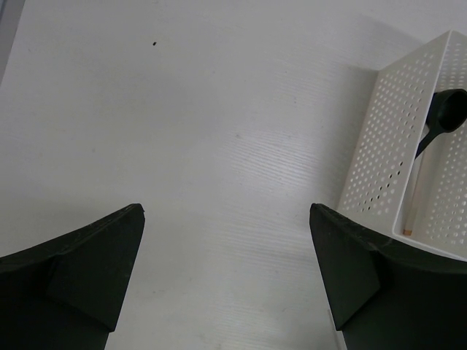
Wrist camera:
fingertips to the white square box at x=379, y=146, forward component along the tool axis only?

Around 13.5 cm forward.

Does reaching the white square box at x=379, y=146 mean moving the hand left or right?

Right for the white square box at x=379, y=146.

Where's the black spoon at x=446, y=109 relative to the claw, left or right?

That's right.

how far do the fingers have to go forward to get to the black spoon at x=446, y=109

18.0 cm or so.

